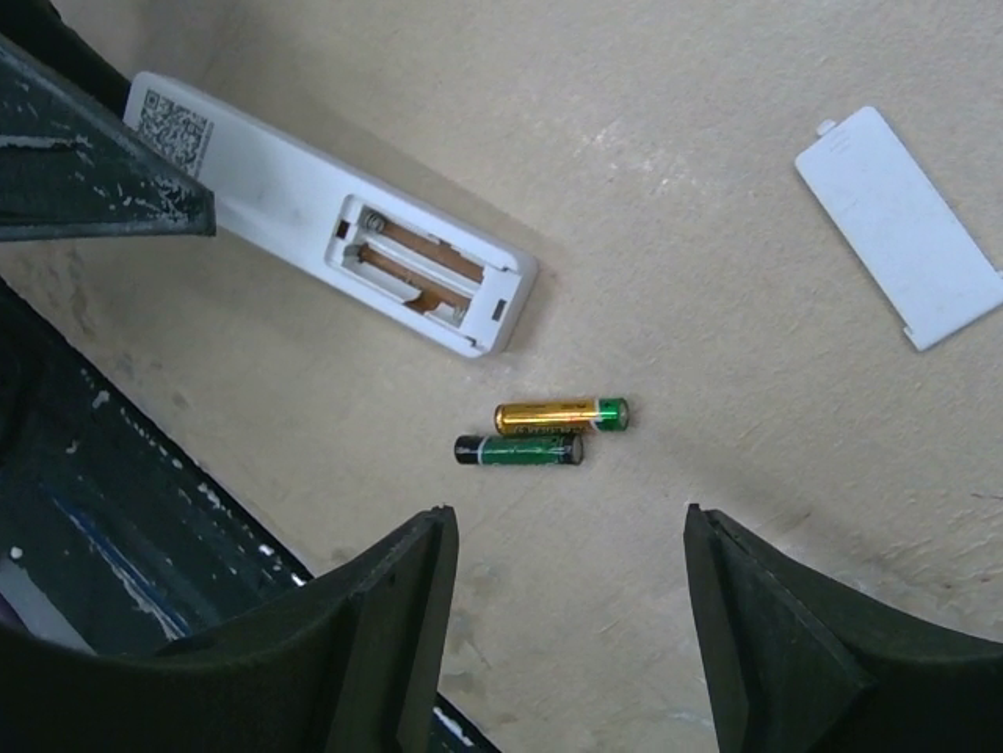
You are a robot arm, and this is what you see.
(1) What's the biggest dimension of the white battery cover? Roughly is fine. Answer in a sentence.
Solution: Measured along its longest side, the white battery cover is about 6cm.
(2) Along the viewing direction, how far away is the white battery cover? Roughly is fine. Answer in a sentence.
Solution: Seen from the camera, the white battery cover lies at a depth of 17cm.
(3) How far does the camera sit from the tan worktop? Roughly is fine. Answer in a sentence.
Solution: The scene depth at the tan worktop is 19cm.
